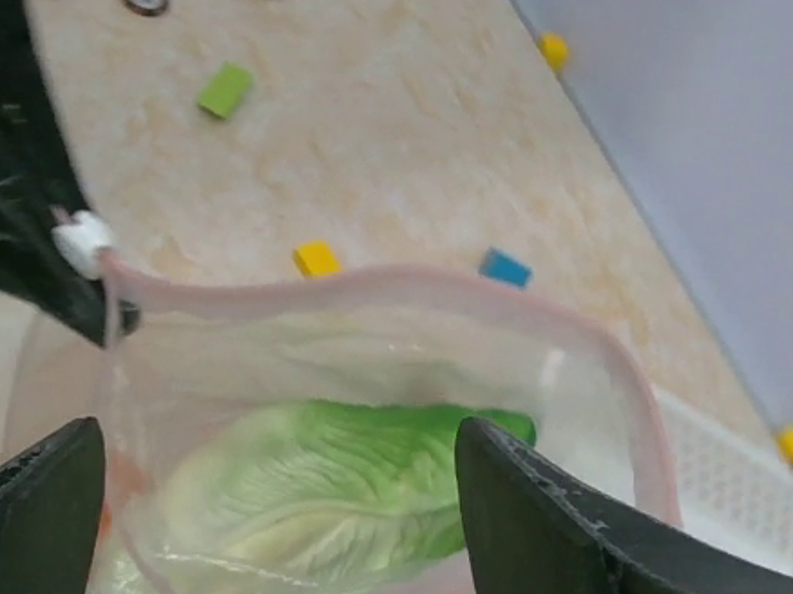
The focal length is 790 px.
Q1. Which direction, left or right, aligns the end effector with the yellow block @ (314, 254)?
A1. right

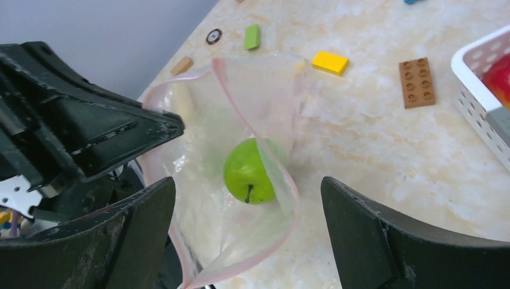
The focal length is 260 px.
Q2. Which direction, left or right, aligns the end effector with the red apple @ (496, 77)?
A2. right

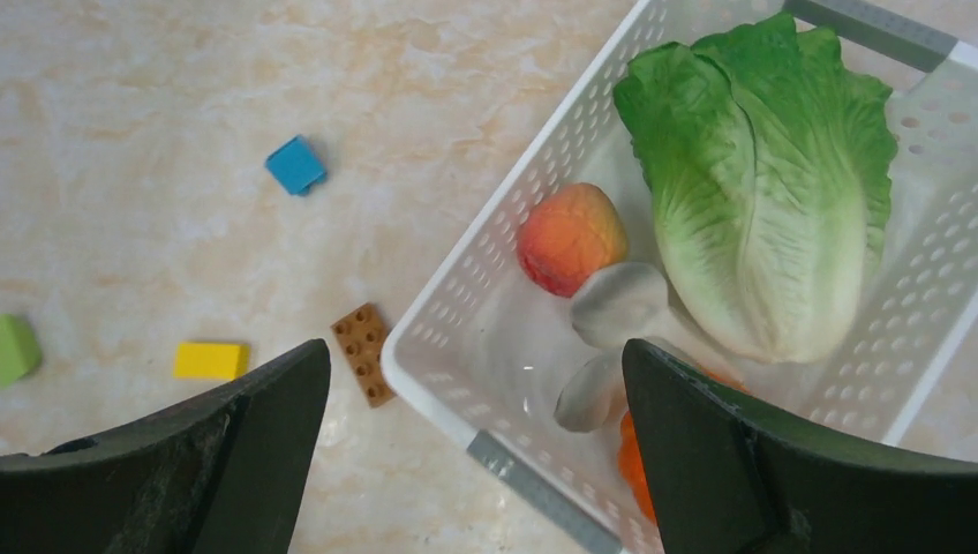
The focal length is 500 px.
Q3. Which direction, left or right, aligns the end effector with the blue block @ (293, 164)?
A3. left

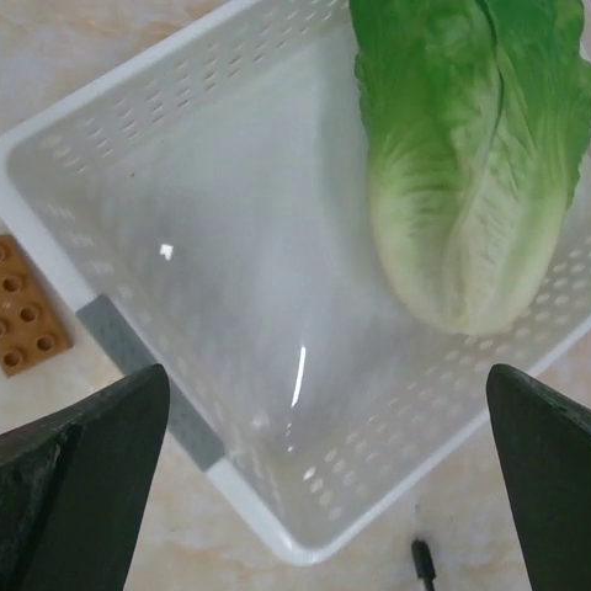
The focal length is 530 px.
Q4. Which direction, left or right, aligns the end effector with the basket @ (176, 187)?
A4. left

